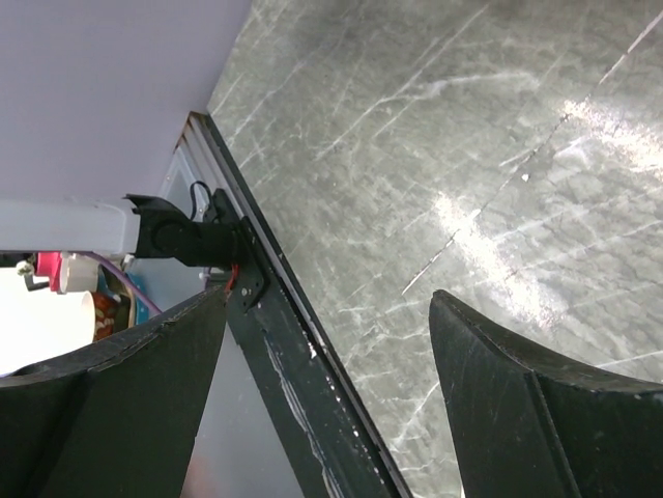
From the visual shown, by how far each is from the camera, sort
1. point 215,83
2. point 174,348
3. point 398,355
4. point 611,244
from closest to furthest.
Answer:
1. point 174,348
2. point 611,244
3. point 398,355
4. point 215,83

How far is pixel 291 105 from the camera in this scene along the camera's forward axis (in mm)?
522

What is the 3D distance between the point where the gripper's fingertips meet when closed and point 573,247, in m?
0.212

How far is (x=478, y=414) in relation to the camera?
94 millimetres

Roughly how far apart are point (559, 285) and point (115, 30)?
2.152 feet

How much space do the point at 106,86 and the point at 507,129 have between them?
0.606 metres

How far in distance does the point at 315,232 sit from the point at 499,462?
402 millimetres

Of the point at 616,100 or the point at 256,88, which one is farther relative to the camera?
the point at 256,88

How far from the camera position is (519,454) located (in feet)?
0.238

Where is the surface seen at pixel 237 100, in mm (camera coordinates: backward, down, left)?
(-622, -225, 155)

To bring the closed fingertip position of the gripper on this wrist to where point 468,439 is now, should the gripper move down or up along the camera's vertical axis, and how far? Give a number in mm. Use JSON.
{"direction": "down", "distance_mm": 30}

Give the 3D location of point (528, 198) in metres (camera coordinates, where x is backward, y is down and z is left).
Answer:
(-0.303, -0.036, -0.142)

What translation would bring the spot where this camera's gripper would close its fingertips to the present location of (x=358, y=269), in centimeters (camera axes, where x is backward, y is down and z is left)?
(-27.2, 0.5, -2.6)

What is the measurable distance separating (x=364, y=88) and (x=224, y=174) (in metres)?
0.291

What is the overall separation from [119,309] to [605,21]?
2.776ft

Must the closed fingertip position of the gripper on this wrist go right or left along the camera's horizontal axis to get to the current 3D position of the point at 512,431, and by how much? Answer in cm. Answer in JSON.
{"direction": "right", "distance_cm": 3.8}

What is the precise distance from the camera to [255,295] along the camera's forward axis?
536mm

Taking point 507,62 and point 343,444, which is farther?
point 343,444

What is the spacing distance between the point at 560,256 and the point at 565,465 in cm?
25.5

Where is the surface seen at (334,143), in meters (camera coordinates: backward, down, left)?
(-0.461, -0.116, 0.006)

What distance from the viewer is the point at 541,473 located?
0.221ft

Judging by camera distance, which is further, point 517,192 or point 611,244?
point 517,192

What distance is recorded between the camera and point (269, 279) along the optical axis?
0.528m

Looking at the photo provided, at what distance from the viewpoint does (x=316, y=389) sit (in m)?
0.453

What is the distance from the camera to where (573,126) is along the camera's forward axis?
28.4 cm

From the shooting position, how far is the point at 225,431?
58.0 centimetres

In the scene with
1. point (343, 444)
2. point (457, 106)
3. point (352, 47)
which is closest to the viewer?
point (457, 106)
